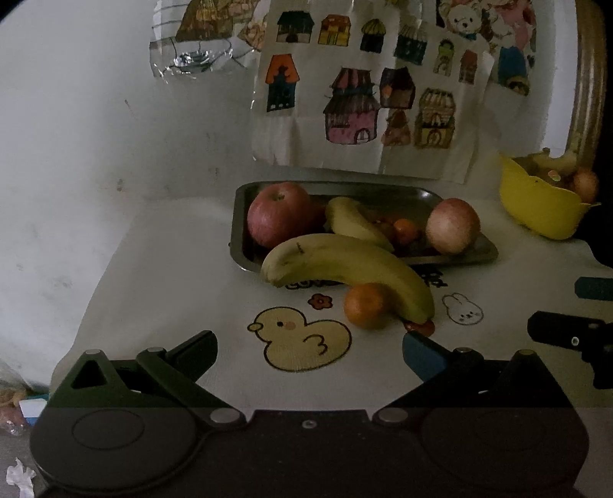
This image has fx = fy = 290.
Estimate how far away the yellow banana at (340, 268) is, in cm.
23.0
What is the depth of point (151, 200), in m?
0.37
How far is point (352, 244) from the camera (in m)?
0.22
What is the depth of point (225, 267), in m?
0.26
